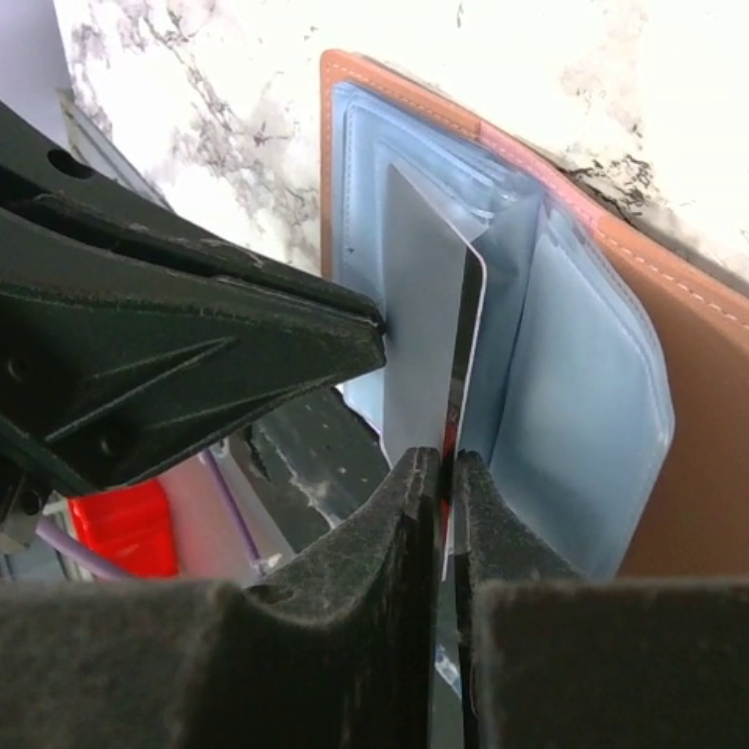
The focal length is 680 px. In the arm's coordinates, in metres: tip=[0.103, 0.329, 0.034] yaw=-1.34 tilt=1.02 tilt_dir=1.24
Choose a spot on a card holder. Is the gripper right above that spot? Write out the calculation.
Card holder: at (567, 404)
Where the gripper would land: (524, 436)
Offset right in the image ≈ 0.023 m
Offset up in the image ≈ 0.019 m
Image right, in the arm's axes = (cos(yaw), sin(yaw)) = (cos(-1.34), sin(-1.34)) = (0.229, -0.973)
Image up, in the arm's axes = (-sin(yaw), cos(yaw)) = (0.973, 0.229)
Move = offset right · image right + offset up · image up = 0.023 · (0.229, -0.973) + 0.019 · (0.973, 0.229) = (0.024, -0.018) m
Goal = tip + move = (0.103, 0.329) + (0.024, -0.018) = (0.127, 0.311) m
Distance to move = √(0.024² + (-0.018)²) = 0.030 m
Lined up (within 0.02 m)? 0.030 ≥ 0.02, so no
